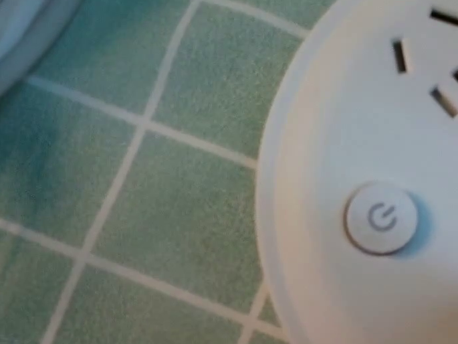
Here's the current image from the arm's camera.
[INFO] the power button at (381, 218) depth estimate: 125mm
